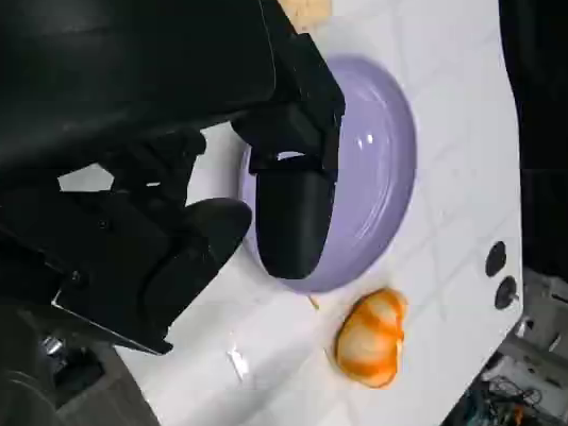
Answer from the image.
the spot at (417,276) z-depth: 487 mm.
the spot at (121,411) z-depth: 1010 mm.
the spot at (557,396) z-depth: 1373 mm.
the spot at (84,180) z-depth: 242 mm.
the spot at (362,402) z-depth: 473 mm.
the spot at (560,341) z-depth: 1945 mm.
